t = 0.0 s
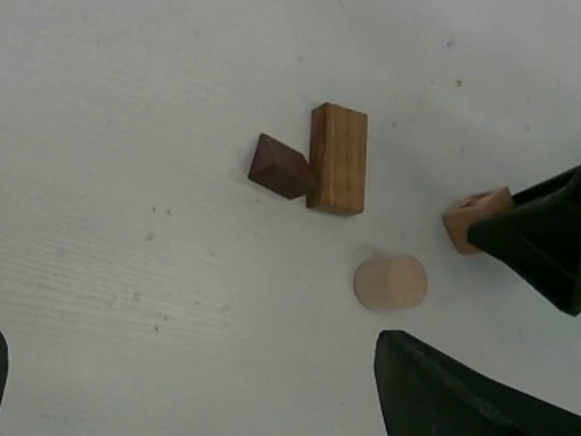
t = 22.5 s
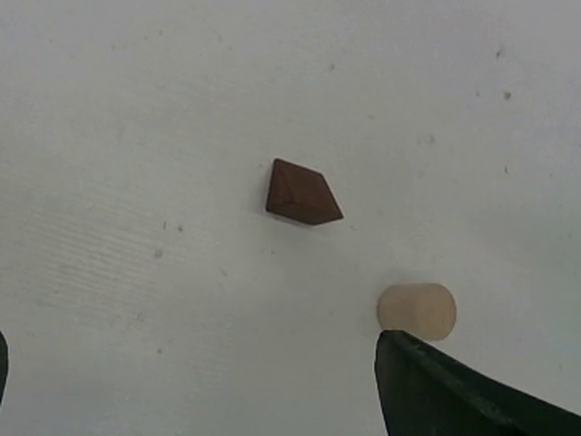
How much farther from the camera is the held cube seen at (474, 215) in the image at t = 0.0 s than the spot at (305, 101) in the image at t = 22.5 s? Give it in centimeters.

6 cm

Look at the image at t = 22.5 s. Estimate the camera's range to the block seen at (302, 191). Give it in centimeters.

31 cm

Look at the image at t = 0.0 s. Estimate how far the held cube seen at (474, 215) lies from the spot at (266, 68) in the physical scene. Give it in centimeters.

15 cm

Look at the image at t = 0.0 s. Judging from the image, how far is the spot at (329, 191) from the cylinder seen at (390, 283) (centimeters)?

6 cm

